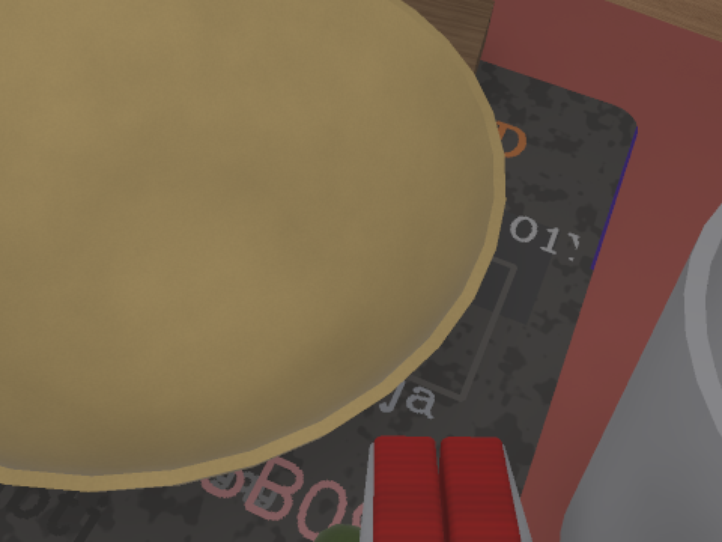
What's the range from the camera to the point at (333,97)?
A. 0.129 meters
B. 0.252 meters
B
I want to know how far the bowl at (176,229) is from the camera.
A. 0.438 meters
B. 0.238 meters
B
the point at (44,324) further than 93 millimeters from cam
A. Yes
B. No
A
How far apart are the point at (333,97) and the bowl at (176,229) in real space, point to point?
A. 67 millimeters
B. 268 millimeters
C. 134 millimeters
A
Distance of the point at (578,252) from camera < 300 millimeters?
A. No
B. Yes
B
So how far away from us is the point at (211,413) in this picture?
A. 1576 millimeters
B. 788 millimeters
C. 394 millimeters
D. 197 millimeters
D
